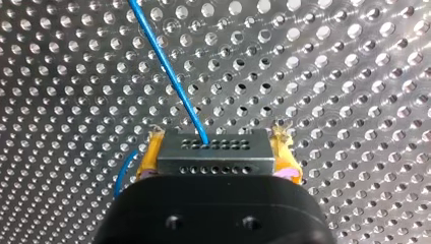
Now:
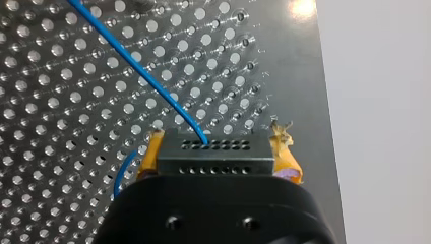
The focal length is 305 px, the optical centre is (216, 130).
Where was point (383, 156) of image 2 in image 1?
out of view
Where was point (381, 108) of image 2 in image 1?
out of view
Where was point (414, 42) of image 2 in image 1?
out of view
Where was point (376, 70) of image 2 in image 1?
out of view
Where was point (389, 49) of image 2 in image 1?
out of view
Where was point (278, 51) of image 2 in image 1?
out of view
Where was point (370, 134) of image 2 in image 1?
out of view
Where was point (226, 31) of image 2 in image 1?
out of view
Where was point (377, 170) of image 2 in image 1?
out of view
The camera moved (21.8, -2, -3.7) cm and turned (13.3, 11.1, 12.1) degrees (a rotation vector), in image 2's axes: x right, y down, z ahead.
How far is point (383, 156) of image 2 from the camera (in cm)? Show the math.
Same point in image 1: out of view, so can't triangulate
Estimated depth ≈ 33.9 cm
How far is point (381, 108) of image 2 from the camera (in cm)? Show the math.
Same point in image 1: out of view, so can't triangulate
Estimated depth ≈ 32.2 cm
